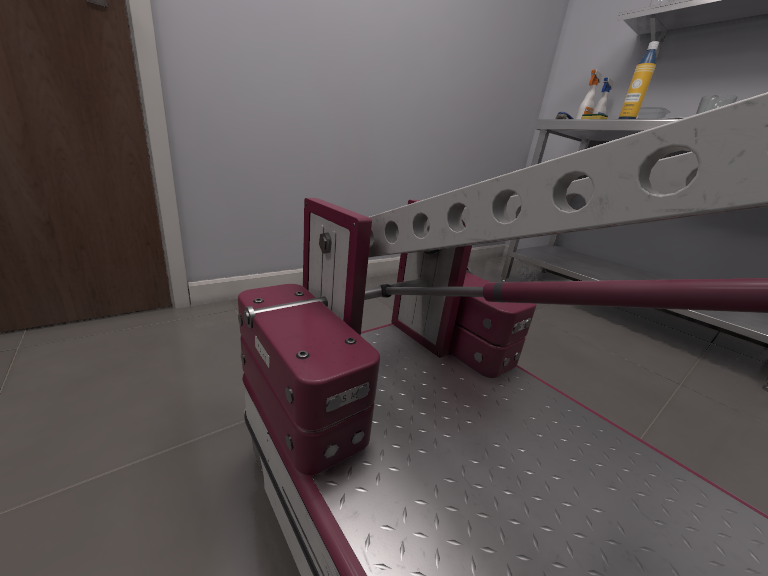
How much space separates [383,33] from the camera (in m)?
1.365

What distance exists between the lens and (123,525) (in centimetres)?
56.2

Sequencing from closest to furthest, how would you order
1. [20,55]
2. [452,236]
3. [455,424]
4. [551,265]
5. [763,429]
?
[452,236] → [455,424] → [20,55] → [763,429] → [551,265]

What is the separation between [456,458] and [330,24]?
1.502 m

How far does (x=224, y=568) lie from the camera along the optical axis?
1.712ft

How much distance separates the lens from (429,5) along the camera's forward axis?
4.734 ft

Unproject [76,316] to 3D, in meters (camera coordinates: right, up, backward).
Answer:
(-1.045, -0.097, -1.092)

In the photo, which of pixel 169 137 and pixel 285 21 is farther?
pixel 285 21

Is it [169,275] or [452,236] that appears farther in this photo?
[169,275]

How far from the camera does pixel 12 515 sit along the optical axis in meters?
0.557

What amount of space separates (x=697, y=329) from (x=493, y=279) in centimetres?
103.2

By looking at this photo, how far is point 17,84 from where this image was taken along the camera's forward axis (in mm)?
840

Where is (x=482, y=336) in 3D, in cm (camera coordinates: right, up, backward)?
(20.2, -9.9, -65.8)

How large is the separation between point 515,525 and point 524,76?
2.363m

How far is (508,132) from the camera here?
6.859 feet

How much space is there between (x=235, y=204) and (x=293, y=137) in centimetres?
35.7

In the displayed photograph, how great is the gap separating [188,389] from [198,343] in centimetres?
23.1

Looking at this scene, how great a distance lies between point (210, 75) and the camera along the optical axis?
1.070 m

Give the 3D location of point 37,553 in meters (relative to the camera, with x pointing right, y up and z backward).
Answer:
(-0.553, -0.423, -0.513)

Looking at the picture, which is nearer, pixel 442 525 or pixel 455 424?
pixel 442 525

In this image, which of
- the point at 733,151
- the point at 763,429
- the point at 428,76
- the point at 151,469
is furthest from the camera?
the point at 428,76

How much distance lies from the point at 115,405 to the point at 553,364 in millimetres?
1356

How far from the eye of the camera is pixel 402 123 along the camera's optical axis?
5.198 ft
